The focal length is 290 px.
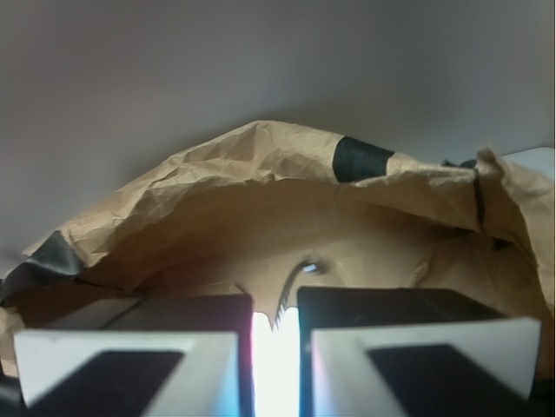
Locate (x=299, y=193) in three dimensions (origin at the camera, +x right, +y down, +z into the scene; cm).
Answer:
(2.2, -1.2, 17.8)

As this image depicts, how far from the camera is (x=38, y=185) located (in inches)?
8.04

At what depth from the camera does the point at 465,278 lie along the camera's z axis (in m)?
0.156

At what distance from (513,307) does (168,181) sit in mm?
185

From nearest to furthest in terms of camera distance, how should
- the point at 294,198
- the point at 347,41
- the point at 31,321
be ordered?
the point at 31,321, the point at 347,41, the point at 294,198

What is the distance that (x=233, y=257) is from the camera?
0.209 meters

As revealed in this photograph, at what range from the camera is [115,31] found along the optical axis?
0.134 m

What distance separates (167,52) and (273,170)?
0.084m

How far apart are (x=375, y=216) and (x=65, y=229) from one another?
0.171 meters

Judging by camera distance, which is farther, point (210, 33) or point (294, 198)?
point (294, 198)

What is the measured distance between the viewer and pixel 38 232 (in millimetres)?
242

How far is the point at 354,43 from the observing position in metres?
0.141

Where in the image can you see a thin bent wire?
(294, 276)

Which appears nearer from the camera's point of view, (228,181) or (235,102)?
(228,181)

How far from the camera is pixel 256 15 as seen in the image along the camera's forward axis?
5.16 inches

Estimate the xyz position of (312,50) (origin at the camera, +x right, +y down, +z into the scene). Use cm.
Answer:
(2.5, -8.3, 14.3)

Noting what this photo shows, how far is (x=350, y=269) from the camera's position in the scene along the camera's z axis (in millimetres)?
185

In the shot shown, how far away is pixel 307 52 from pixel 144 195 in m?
0.108
